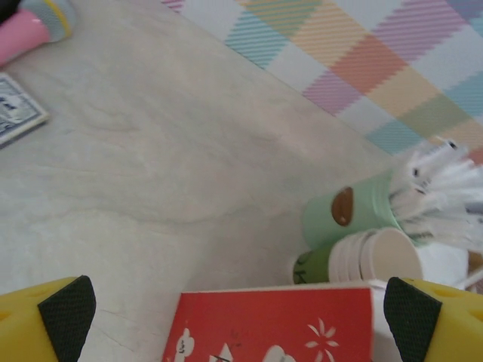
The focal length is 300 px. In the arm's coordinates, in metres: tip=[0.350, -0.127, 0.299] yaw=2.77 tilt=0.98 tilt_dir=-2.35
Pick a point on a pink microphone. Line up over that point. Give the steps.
Pink microphone: at (42, 22)
Spot straight below the gripper: (106, 307)
Offset right in the picture ≈ -0.123 m
Offset up in the picture ≈ 0.302 m
Picture right, in the arm's axes = (cos(yaw), sin(yaw)) = (cos(2.77), sin(2.77)) = (-0.932, 0.363)
Picture up, in the arm's axes = (-sin(yaw), cos(yaw)) = (-0.363, -0.932)
Move = offset right × picture right + offset up × picture up = -0.123 × (-0.932, 0.363) + 0.302 × (-0.363, -0.932) = (0.005, -0.326) m
Target = tip + move = (0.350, -0.127) + (0.005, -0.326) = (0.355, -0.453) m
Length of the move = √(0.005² + (-0.326)²) = 0.326 m
Lined up to begin with (within 0.02 m)? 0.326 ≥ 0.02, so no
